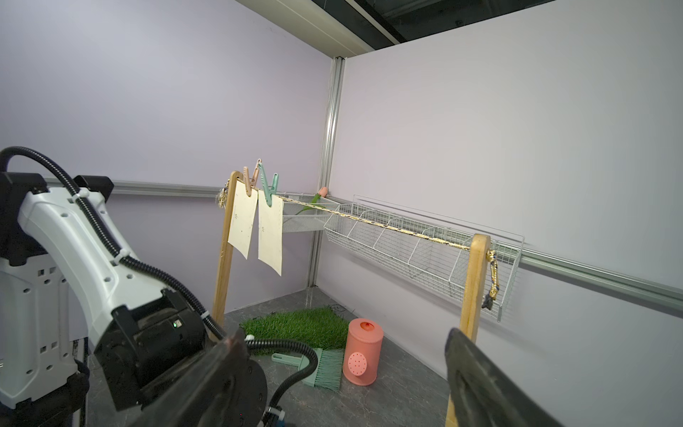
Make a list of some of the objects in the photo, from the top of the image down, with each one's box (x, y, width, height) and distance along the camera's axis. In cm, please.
wooden post: [211, 171, 37, 156], 60.3 cm
white paper card: [228, 181, 31, 77], 55.3 cm
white paper card: [258, 191, 26, 85], 47.3 cm
wooden post: [445, 234, 46, 193], 21.3 cm
green artificial grass mat: [240, 306, 109, 44], 74.3 cm
green dustpan brush: [271, 348, 73, 43], 62.0 cm

